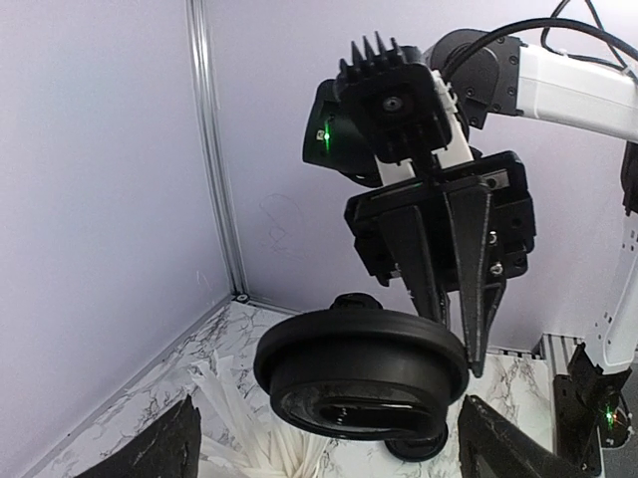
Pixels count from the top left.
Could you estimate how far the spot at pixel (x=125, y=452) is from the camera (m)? I'd estimate 0.059 m.
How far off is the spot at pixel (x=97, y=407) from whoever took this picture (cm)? It's 47.3 cm away.
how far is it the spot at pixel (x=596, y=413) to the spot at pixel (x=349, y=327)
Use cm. About 46.5 cm, straight-line.
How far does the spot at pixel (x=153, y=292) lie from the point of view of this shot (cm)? Roughly 61.6 cm from the viewpoint.
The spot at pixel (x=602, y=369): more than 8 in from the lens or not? Yep
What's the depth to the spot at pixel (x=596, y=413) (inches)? About 12.3 in.
